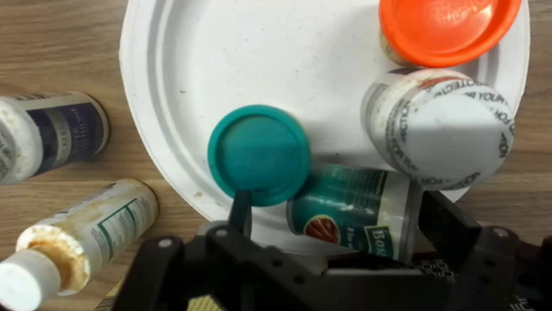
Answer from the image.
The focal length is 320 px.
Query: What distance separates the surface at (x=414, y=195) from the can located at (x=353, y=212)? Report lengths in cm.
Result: 2.9 cm
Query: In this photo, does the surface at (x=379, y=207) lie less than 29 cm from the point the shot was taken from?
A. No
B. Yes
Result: B. Yes
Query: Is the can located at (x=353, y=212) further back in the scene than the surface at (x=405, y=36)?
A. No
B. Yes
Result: B. Yes
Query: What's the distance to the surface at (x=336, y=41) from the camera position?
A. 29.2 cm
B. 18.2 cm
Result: B. 18.2 cm
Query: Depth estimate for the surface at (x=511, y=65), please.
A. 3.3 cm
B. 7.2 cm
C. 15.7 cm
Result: C. 15.7 cm
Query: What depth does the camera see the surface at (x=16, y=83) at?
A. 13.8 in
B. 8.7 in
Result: B. 8.7 in
